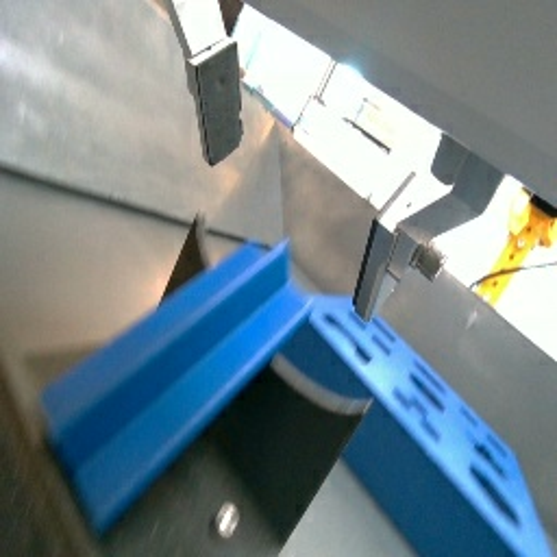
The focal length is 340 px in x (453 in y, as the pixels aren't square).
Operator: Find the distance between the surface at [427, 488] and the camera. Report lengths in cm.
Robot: about 23.3 cm
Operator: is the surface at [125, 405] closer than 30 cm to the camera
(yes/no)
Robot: yes
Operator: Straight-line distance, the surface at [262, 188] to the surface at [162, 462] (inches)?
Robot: about 20.2 in
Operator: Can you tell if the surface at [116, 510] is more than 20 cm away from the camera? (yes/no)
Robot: no
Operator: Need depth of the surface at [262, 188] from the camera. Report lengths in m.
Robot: about 0.595 m
